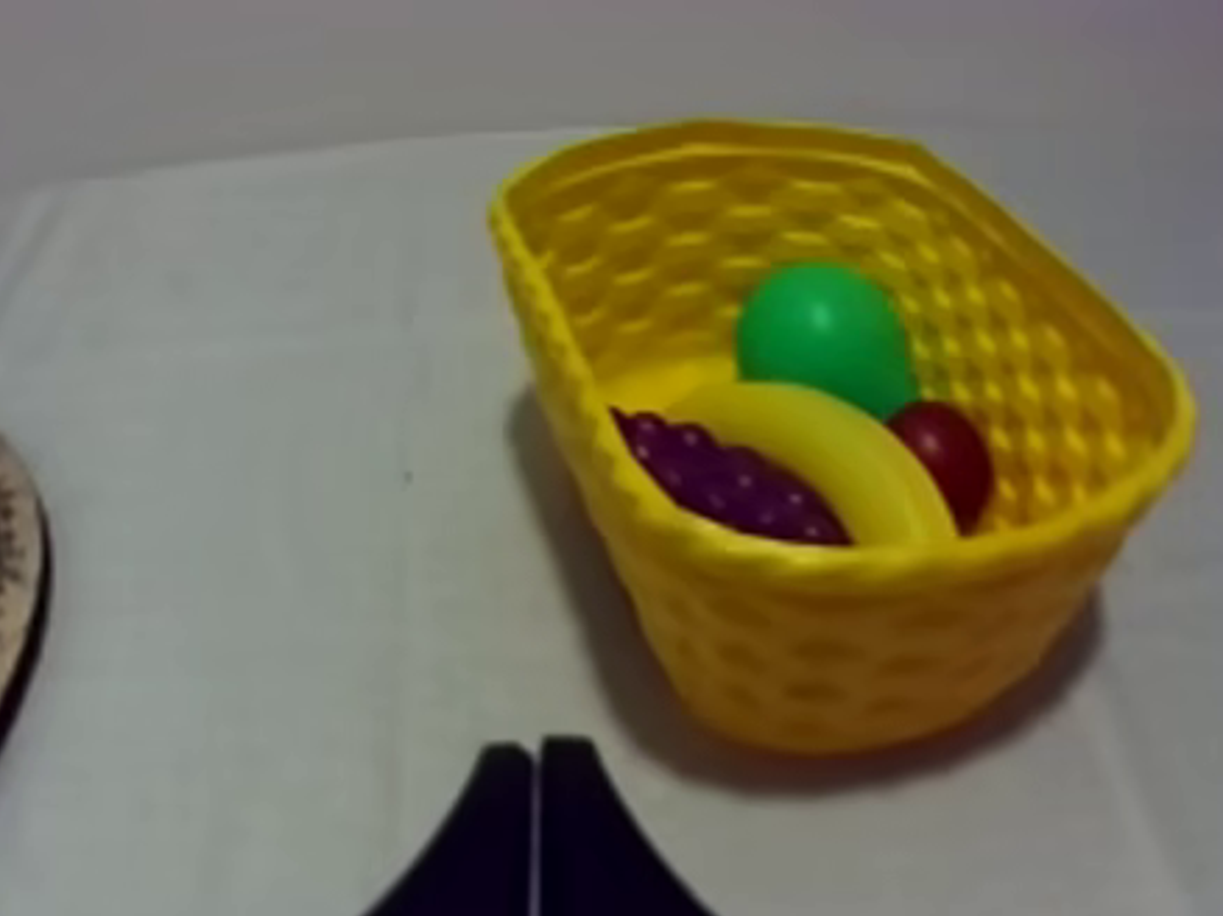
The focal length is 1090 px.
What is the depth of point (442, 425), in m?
0.417
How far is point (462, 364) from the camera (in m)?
0.445
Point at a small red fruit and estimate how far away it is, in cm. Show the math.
Location: (934, 428)
Opposite edges: (915, 403), (985, 504)
Size in pixels = sqrt((985 - 915)^2 + (504 - 403)^2) = 123 px
True size: about 4.3 cm
Depth = focal length * true size / size in pixels = 1090 * 4.3 / 123 = 38.1 cm
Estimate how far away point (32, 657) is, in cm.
33.2
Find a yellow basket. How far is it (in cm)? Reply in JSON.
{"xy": [836, 646], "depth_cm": 25.4}
